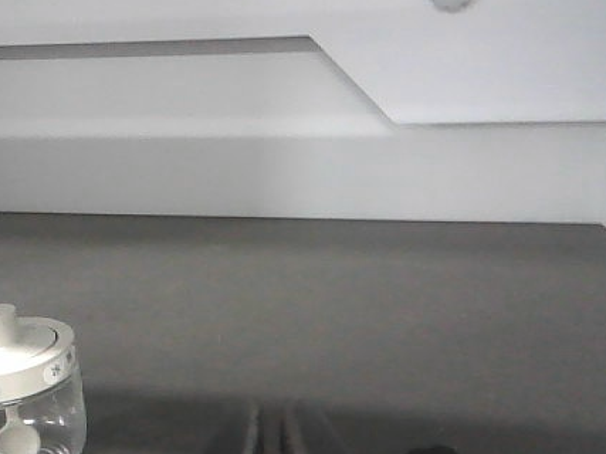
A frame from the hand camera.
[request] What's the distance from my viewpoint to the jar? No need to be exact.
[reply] 369 mm.
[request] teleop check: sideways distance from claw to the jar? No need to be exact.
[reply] 135 mm to the left.
